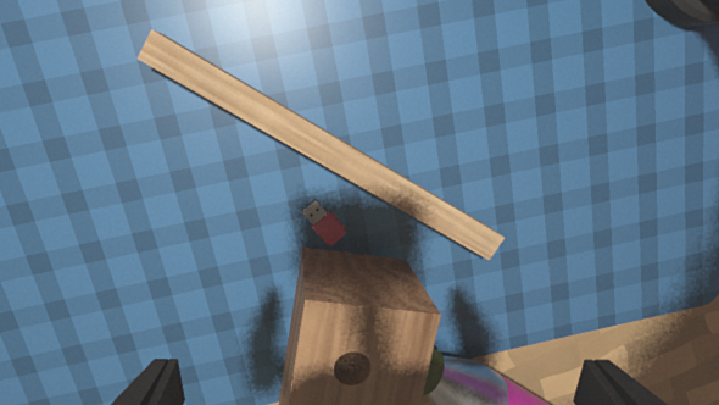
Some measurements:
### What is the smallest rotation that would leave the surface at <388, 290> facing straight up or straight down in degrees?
90°.

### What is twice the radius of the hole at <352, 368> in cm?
2.0 cm.

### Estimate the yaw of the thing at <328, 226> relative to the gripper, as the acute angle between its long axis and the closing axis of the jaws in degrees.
50°.

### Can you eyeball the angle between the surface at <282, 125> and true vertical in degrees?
90°.

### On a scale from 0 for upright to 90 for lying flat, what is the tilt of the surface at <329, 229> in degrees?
90°.

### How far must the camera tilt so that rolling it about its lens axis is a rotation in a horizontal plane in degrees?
18°.

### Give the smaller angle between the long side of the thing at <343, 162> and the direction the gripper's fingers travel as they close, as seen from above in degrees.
31°.

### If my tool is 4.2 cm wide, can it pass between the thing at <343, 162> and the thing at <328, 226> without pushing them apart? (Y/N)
N.

